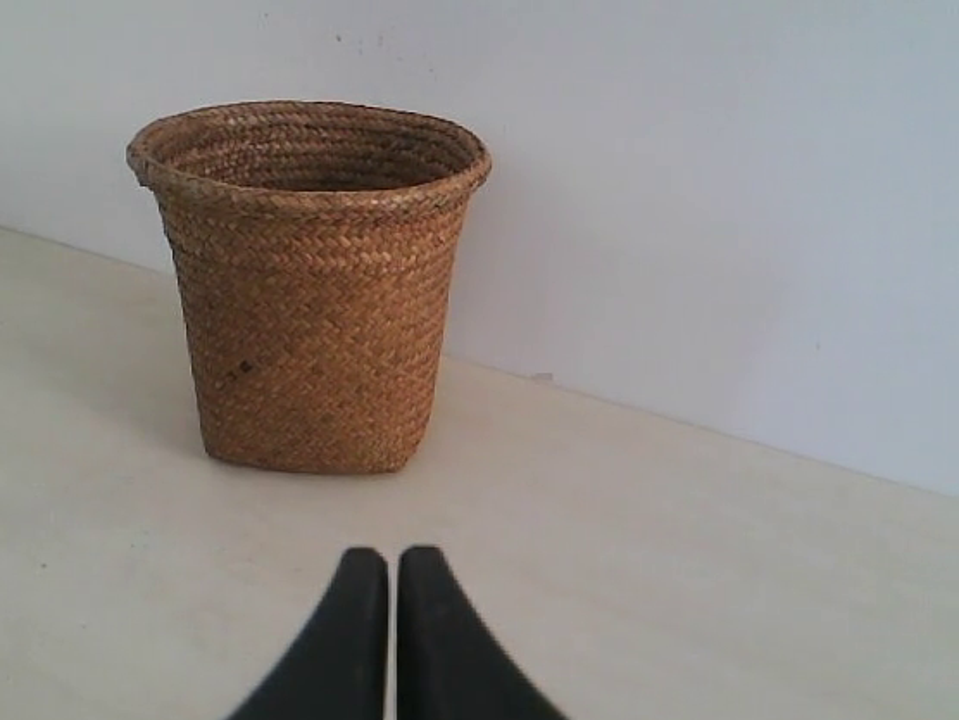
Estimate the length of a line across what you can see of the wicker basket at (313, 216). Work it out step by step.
True size ≈ 30.8 cm
Edges: (308, 104), (308, 470)
Size in pixels = 470 − 104 = 366 px
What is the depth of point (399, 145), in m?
0.703
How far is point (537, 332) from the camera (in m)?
0.769
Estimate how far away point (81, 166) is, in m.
0.951
